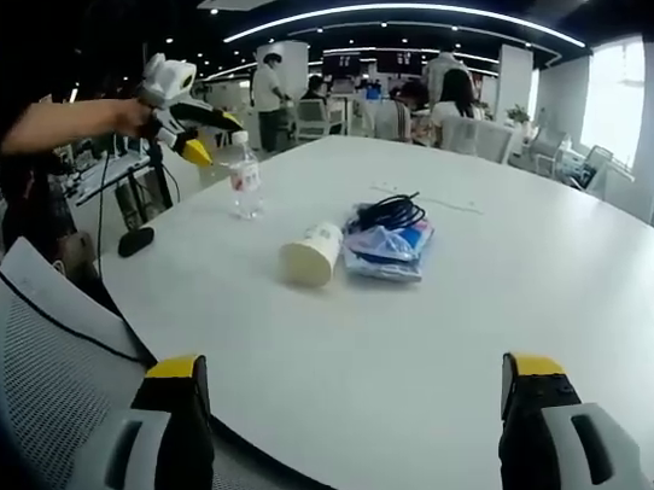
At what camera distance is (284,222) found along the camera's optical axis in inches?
19.22

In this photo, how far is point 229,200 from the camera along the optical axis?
59.7cm

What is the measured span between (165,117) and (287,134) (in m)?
3.311

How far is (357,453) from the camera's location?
0.160 m

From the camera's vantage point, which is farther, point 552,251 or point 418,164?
point 418,164

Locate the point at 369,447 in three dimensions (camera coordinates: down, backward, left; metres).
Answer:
(0.172, -0.164, -0.031)

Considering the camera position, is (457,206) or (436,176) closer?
(457,206)

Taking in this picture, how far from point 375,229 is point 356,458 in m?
0.292

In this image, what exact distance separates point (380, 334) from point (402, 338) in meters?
0.025

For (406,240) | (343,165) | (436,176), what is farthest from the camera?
(343,165)

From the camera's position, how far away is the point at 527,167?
1.936 meters

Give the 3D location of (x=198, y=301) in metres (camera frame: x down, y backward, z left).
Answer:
(0.077, -0.321, 0.183)

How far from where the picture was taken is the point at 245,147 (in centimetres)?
44.5

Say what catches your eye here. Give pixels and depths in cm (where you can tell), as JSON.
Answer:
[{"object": "grey mesh chair", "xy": [36, 363]}, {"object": "clear water bottle", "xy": [245, 182]}, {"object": "blue packet", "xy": [389, 244], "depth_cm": 35.5}, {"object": "white oval table", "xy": [544, 290], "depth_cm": 28.6}, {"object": "paper cup", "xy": [310, 256], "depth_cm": 31.8}]

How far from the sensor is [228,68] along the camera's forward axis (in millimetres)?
4749

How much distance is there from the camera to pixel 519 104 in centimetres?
347.7

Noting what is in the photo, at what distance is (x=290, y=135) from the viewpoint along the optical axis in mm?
3264

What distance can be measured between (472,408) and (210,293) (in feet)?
1.153
